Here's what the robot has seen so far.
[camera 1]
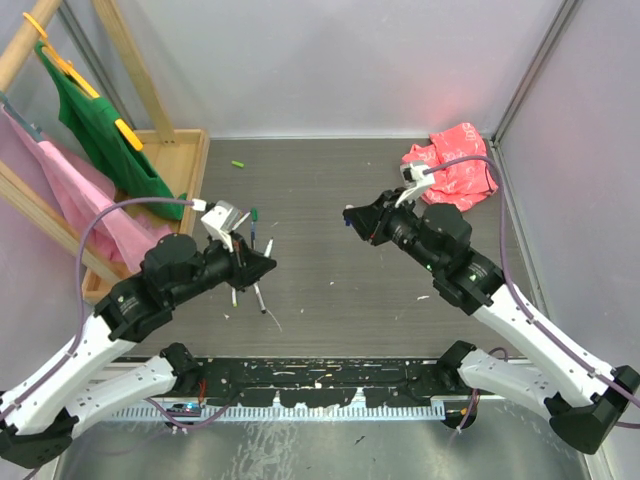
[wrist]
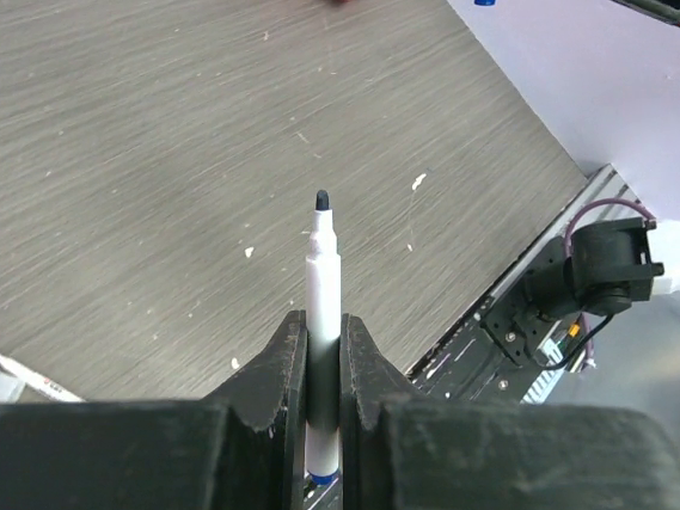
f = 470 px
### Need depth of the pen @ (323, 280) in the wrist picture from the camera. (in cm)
11.7 cm.

